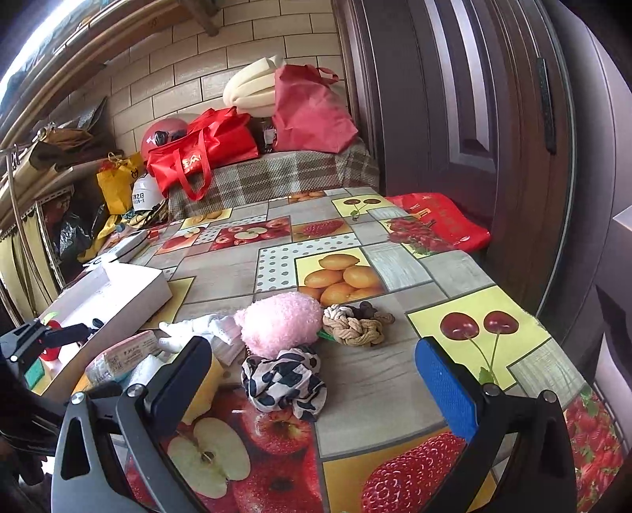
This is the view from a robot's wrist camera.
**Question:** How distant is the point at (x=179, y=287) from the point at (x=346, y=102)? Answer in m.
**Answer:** 0.95 m

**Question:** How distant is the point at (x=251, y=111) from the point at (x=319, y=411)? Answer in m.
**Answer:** 0.91 m

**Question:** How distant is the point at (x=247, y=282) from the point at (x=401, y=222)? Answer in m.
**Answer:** 0.28 m

